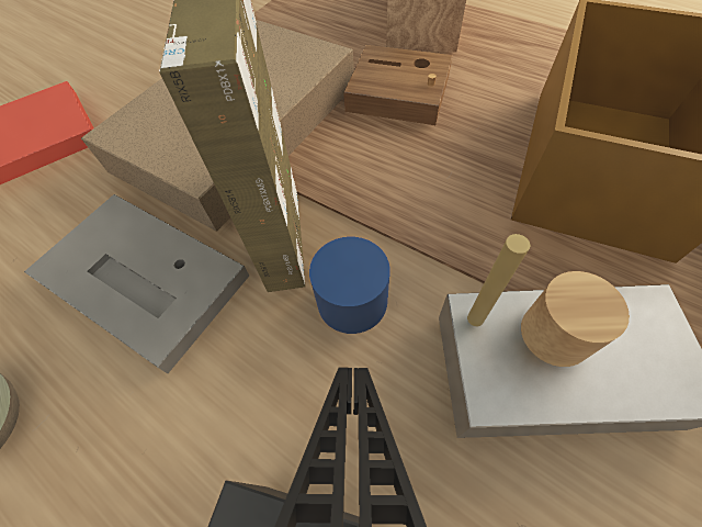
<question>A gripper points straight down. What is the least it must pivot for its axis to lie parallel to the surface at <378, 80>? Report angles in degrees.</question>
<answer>90</answer>
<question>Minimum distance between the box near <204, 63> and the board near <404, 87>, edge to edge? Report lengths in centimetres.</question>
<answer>9.4</answer>
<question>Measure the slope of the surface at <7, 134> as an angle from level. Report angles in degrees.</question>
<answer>0</answer>
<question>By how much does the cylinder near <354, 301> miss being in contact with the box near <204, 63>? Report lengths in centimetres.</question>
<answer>0.9</answer>
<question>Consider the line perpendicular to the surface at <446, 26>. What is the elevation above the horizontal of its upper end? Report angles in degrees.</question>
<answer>0</answer>
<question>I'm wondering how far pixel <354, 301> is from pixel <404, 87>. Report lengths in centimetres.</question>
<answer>19.6</answer>
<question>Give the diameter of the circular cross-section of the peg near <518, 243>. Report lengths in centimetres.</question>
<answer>0.8</answer>
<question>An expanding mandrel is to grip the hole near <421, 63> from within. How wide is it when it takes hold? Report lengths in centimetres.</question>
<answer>1.3</answer>
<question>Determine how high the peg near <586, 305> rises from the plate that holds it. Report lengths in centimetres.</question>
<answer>3.1</answer>
